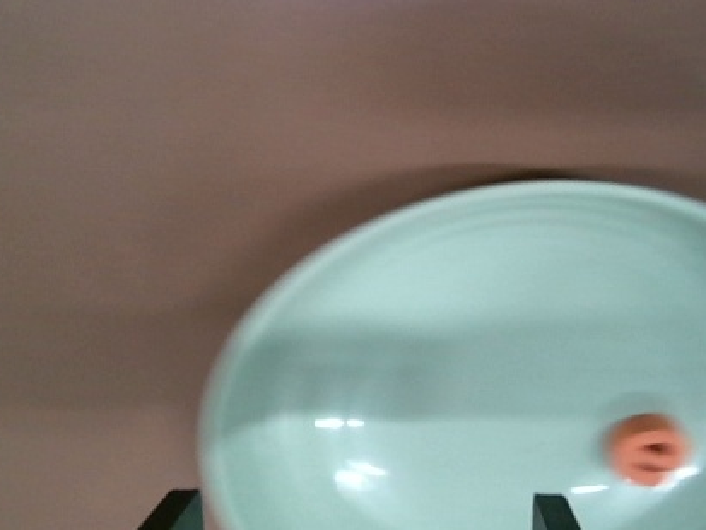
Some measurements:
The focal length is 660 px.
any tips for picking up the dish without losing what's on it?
grip it by the rim and keep it level so the little orange piece doesn't slide off.
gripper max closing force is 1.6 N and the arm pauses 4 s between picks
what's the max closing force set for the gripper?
1.6 N
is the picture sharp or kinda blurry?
kinda blurry
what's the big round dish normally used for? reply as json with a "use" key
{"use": "serving or holding food"}
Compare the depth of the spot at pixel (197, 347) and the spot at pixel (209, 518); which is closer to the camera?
the spot at pixel (197, 347)
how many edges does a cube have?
12 edges
